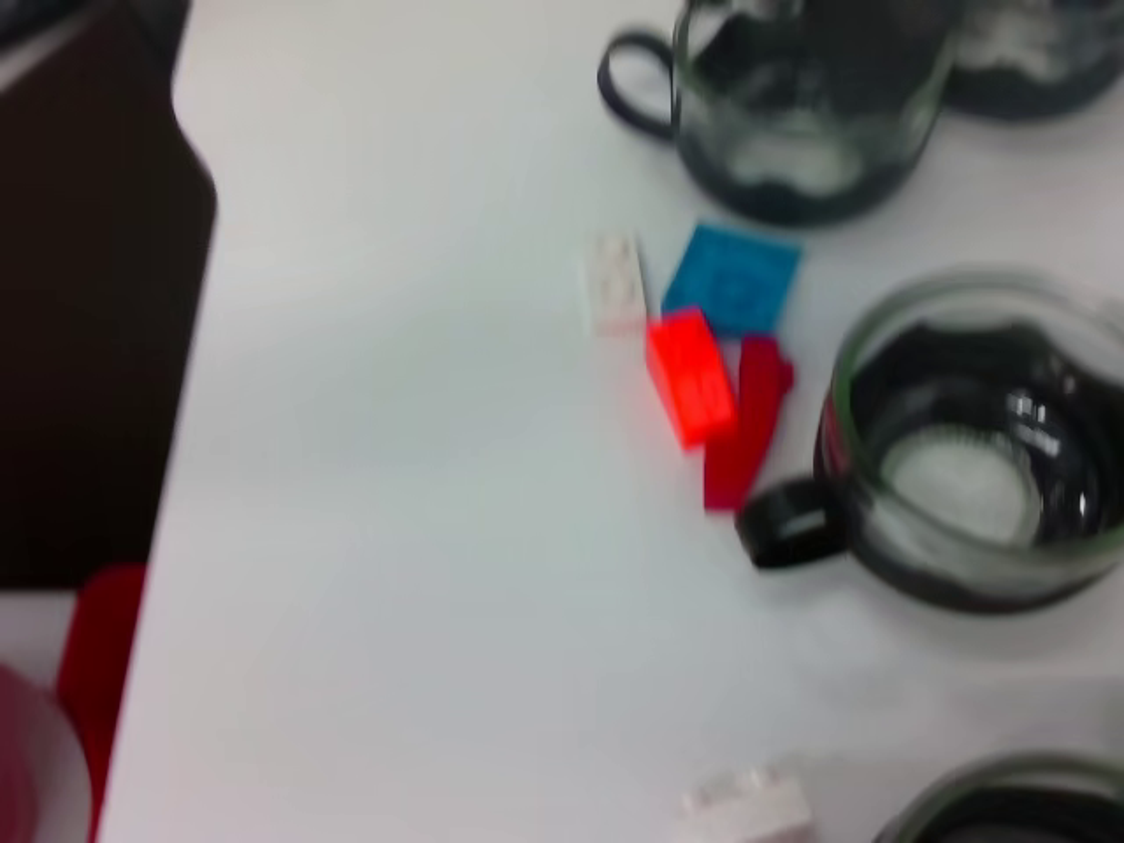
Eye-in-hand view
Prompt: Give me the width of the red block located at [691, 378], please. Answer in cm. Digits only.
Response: 2

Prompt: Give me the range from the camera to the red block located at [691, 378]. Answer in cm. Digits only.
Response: 28

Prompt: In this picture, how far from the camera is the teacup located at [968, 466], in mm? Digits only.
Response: 274

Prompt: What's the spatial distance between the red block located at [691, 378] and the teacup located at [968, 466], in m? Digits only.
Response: 0.07

